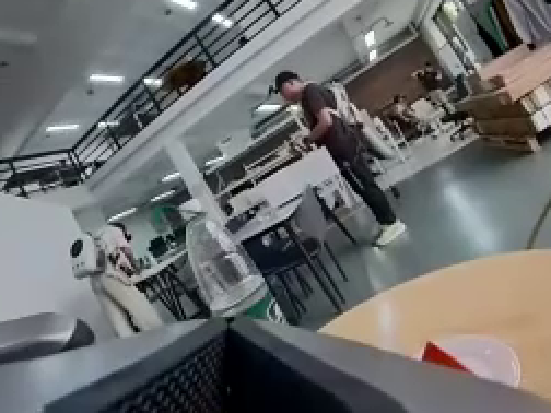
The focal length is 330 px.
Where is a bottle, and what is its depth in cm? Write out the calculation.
Position in the image: (232, 282)
Edges: (201, 290), (251, 262)
Span in the image = sqrt((251 - 201)^2 + (290 - 262)^2) = 57 px
Real span ≈ 7.5 cm
Depth = focal length * real span / span in the image = 330 * 7.5 / 57 = 43.4 cm
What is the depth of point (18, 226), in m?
3.354
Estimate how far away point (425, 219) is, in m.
2.482
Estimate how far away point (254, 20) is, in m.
4.389
